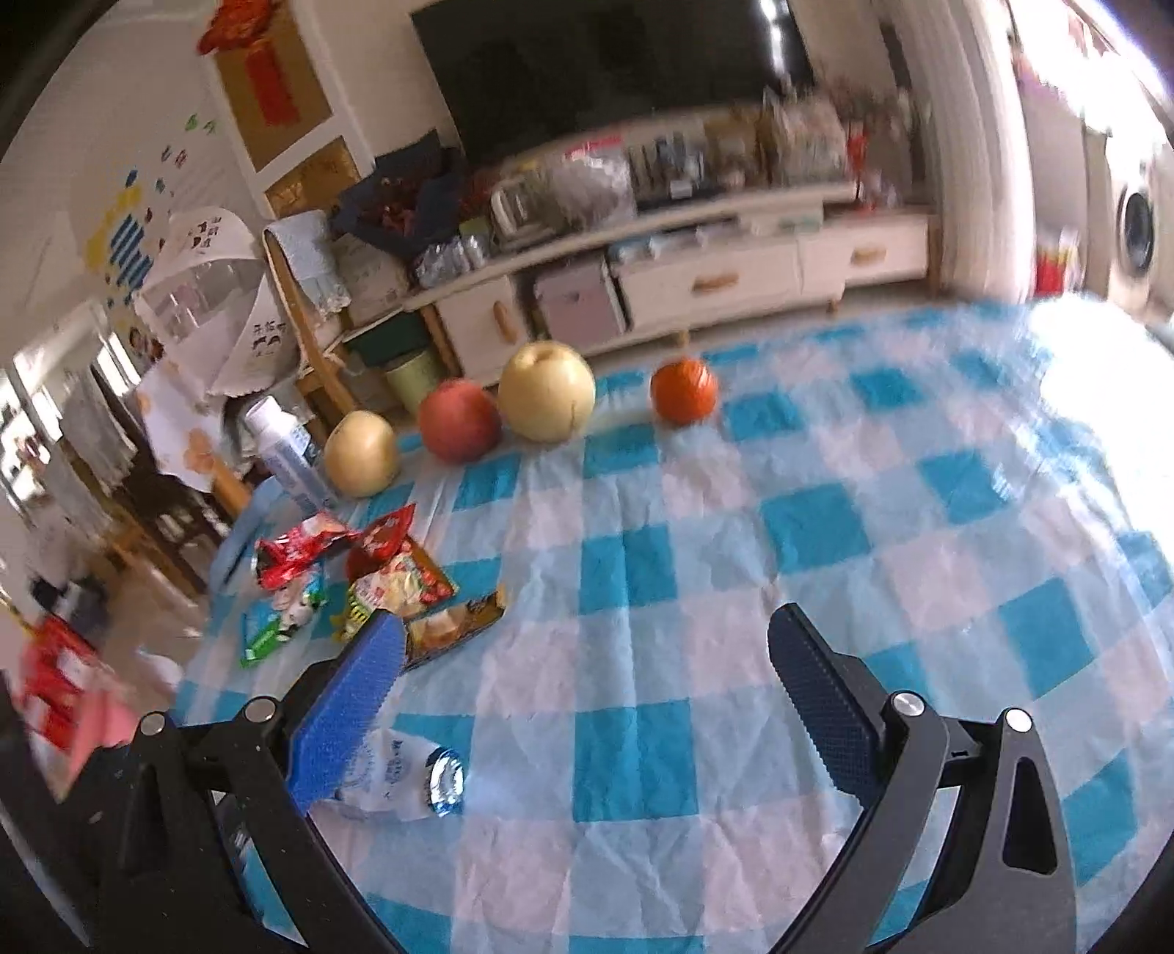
(1) Does the width of the small orange at x=682, y=385 exceed 8.1cm? Return a boolean.
Solution: False
(2) To reach the white bottle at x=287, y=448, does the small orange at x=682, y=385 need to go left or right, judging by the image?
Solution: Left
